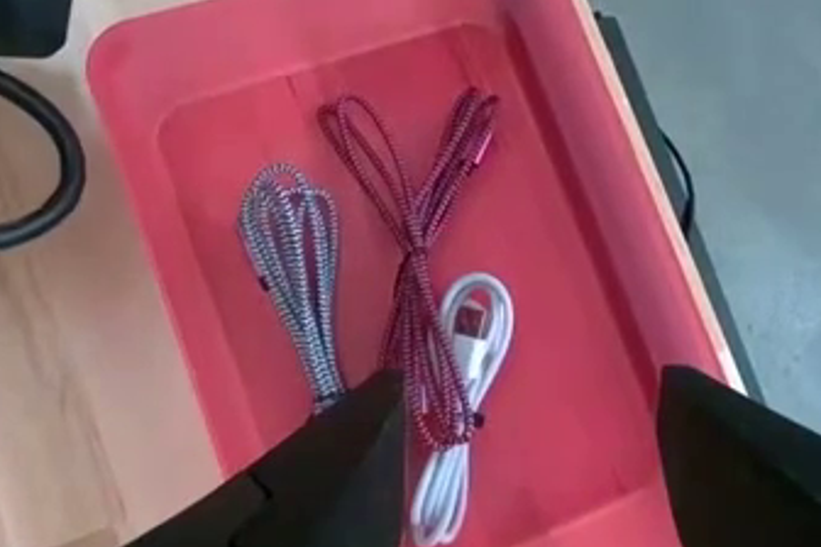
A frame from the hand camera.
Measured from the fingertips, the pink tray at (399,28) is 293 millimetres away.
